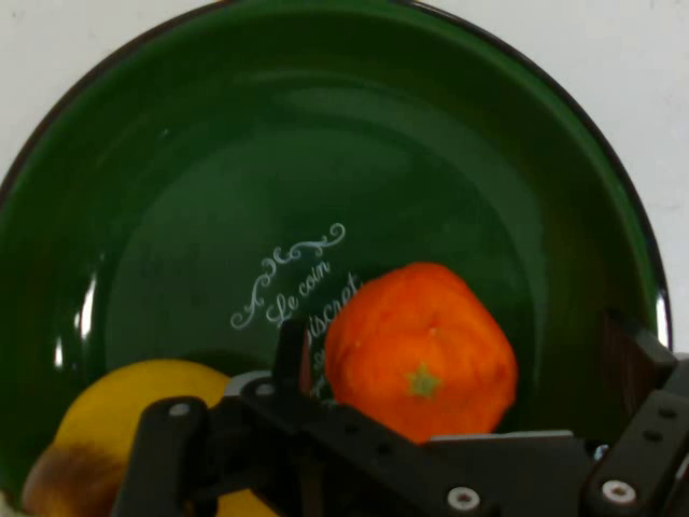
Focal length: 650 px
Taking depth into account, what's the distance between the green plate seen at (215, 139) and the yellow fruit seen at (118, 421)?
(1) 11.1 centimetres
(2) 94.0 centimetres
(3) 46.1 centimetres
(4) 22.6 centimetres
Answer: (1)
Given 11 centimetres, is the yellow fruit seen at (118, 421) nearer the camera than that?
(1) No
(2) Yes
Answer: (1)
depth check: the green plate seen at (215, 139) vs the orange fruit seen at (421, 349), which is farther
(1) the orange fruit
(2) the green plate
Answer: (2)
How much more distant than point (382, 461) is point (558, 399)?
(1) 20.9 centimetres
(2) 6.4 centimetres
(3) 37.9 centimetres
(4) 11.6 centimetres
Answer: (4)
